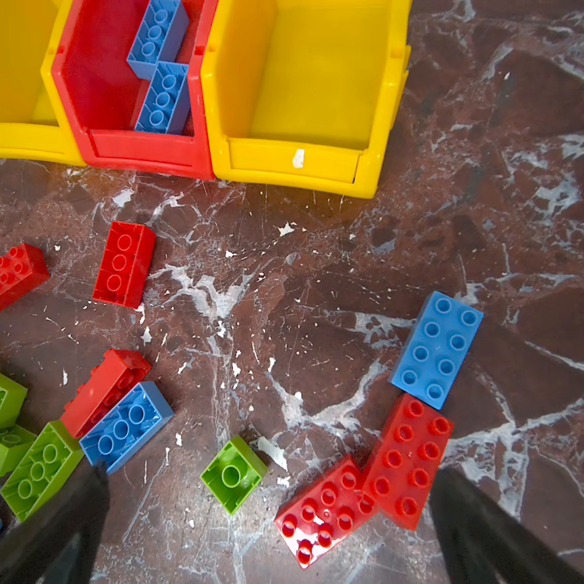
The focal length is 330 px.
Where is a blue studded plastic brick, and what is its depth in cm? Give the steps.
Position in the image: (447, 325)
Opposite edges: (413, 395), (458, 302)
Span in the image = sqrt((458 - 413)^2 + (395 - 302)^2) = 103 px
True span ≈ 6.3 cm
Distance = focal length * true span / span in the image = 330 * 6.3 / 103 = 20.2 cm
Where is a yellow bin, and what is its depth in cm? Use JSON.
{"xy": [304, 63], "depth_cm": 28.1}
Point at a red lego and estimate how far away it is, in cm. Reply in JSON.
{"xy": [15, 274], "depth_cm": 29.4}
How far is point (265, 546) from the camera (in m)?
0.230
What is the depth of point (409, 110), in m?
0.258
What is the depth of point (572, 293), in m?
0.215
